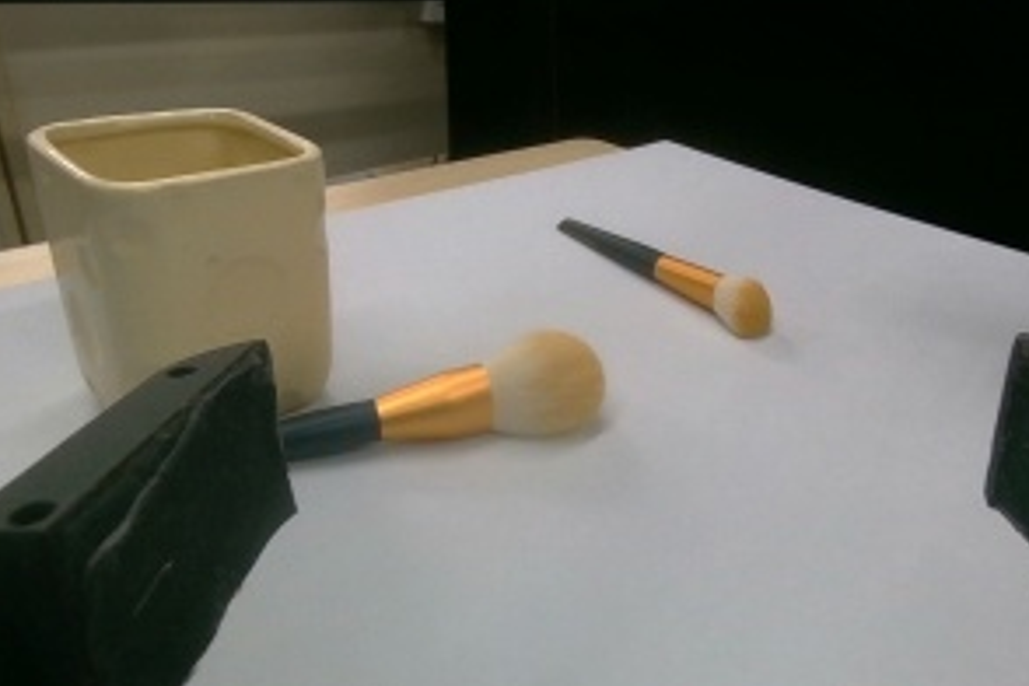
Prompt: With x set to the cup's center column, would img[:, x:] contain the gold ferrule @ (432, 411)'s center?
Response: yes

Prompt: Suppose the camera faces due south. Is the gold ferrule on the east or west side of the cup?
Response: west

